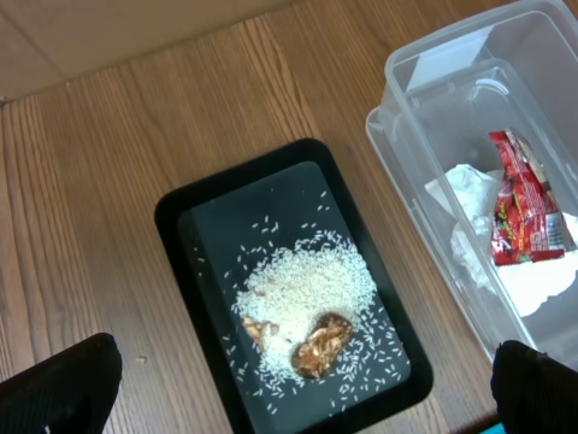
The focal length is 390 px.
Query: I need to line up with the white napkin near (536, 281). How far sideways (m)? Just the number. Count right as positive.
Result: +0.226
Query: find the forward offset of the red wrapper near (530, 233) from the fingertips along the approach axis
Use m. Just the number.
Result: 0.244
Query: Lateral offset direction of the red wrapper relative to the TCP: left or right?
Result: right
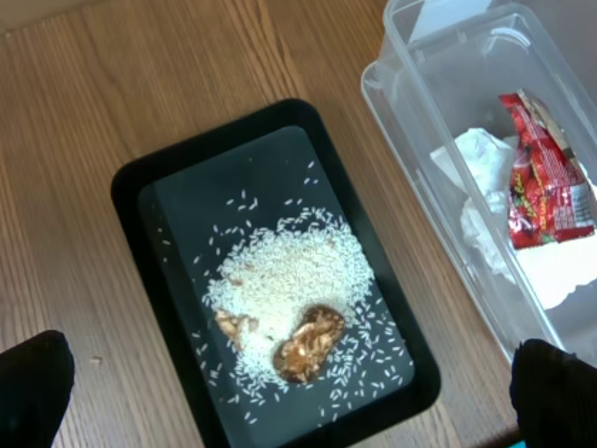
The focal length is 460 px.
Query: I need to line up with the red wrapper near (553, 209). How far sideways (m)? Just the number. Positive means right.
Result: +0.203
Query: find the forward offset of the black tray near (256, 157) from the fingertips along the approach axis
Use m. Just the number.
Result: 0.324
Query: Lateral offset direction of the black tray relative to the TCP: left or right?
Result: left
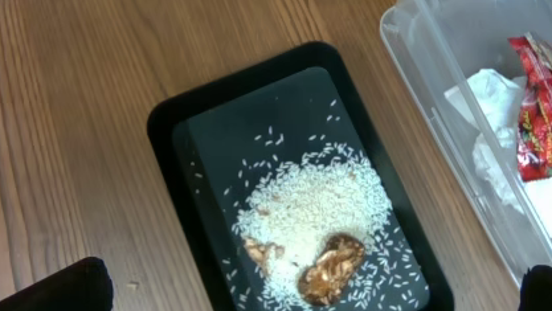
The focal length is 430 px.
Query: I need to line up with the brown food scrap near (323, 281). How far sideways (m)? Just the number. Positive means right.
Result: +0.005
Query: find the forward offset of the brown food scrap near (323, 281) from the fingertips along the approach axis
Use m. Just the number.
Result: 0.212
